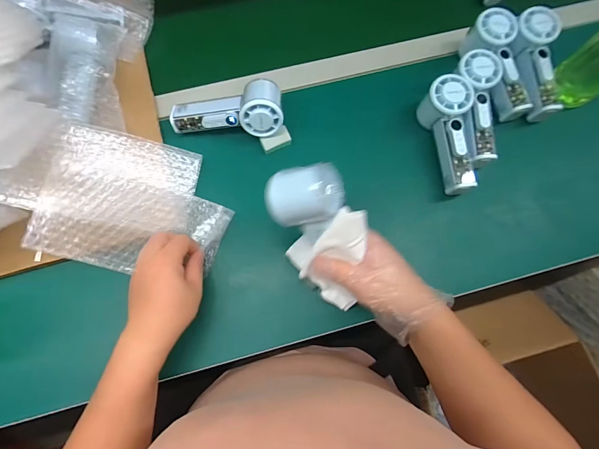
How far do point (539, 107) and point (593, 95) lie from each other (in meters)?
0.093

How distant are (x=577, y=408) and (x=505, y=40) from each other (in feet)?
2.695

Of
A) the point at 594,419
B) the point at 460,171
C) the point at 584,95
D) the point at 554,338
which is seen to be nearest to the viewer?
the point at 460,171

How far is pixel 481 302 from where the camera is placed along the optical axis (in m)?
1.093

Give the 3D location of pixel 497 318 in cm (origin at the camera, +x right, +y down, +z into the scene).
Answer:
(61.9, 29.4, 104.7)

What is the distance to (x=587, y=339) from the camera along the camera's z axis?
31.27 inches

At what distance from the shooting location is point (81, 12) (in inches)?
18.57

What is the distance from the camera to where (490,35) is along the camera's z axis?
45.9 centimetres

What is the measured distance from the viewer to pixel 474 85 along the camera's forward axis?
438 millimetres

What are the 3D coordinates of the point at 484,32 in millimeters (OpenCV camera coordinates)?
(258, -270, 460)

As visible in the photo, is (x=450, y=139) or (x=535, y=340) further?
(x=535, y=340)

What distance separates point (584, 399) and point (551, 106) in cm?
67.4

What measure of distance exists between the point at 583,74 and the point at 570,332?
2.043 feet

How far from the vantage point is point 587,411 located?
75.2 cm

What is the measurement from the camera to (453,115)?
437 millimetres

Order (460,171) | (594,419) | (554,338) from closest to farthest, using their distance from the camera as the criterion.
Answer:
(460,171)
(594,419)
(554,338)

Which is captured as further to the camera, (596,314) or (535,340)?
(535,340)

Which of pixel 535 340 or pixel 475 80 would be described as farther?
pixel 535 340

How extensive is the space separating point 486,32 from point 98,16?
58.3 cm

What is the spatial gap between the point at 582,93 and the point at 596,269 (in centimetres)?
43.3

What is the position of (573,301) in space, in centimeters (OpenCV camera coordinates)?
(64.4, 18.0, 79.3)

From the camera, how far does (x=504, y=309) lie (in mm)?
1013

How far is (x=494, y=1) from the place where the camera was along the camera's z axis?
1.770ft
